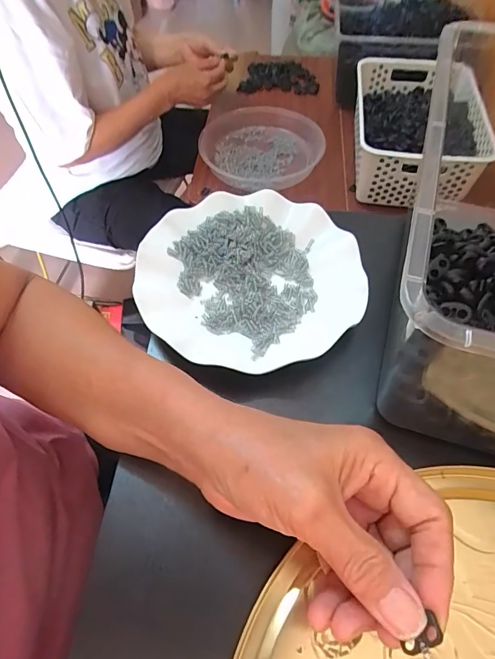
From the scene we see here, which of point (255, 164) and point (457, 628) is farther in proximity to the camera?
point (255, 164)

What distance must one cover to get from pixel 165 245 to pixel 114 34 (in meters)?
0.672

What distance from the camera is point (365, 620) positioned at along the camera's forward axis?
17.9 centimetres

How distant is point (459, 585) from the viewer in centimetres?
23.3

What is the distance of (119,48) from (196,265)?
699 millimetres

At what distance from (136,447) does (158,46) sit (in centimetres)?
98.7

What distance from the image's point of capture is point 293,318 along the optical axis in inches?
12.86

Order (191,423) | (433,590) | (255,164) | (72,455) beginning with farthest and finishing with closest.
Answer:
(255,164) → (72,455) → (191,423) → (433,590)

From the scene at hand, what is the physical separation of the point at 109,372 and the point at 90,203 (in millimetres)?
705

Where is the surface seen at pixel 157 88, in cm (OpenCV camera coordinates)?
(-18.1, -48.2, 80.7)

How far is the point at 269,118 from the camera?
2.808 ft

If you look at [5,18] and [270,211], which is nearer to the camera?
[270,211]

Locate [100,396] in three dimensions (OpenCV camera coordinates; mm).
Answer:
(-92, 42, 256)

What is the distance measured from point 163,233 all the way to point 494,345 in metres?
0.281

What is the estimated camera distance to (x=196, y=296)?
34.3cm

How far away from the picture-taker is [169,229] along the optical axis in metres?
0.362

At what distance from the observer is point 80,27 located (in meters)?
0.696

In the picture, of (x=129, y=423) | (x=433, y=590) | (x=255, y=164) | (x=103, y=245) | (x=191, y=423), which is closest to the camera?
(x=433, y=590)

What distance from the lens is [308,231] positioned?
37.0 centimetres

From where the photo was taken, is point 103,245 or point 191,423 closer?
point 191,423

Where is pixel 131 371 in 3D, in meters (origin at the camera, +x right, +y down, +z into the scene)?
(-0.071, 0.025, 0.250)

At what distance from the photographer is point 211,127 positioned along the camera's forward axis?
912 millimetres

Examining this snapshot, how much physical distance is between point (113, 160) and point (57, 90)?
203mm
